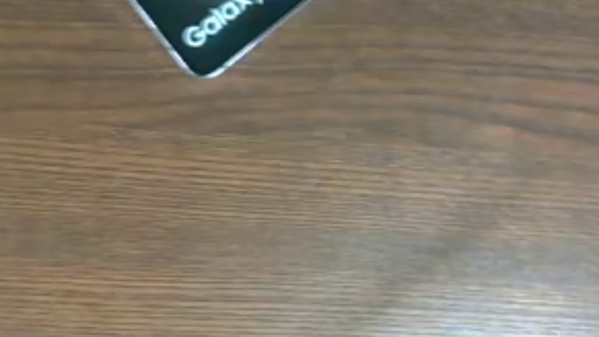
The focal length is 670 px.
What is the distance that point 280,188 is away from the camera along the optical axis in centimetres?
24.8

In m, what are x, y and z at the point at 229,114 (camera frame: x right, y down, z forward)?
(-0.026, -0.020, 0.239)

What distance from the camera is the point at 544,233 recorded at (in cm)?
28.1

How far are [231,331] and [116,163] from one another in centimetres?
7.6

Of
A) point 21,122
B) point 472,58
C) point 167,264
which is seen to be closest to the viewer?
point 21,122

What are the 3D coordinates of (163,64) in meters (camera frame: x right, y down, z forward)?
(-0.048, -0.037, 0.231)

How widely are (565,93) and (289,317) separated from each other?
0.136m

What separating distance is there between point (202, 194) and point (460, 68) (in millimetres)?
107

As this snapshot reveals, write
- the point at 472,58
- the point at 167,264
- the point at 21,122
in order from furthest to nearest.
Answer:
1. the point at 472,58
2. the point at 167,264
3. the point at 21,122

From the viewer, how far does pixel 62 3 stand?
0.218m

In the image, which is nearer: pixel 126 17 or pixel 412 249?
pixel 126 17

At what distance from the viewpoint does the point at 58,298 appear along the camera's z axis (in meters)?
0.229

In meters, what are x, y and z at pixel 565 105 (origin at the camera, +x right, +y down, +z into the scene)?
(0.099, -0.024, 0.277)

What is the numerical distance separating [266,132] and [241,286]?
0.058 metres

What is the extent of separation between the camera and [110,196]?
23.0cm

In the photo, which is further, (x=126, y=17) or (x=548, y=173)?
(x=548, y=173)

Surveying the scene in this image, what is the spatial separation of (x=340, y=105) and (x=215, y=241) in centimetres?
6.8

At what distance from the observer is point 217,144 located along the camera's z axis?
239mm

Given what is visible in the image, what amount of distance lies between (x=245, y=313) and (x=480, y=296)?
93mm

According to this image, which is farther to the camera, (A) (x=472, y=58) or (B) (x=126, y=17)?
(A) (x=472, y=58)

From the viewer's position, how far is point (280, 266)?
0.826 feet

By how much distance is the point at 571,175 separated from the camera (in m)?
0.281

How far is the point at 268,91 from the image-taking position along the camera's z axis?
9.55 inches
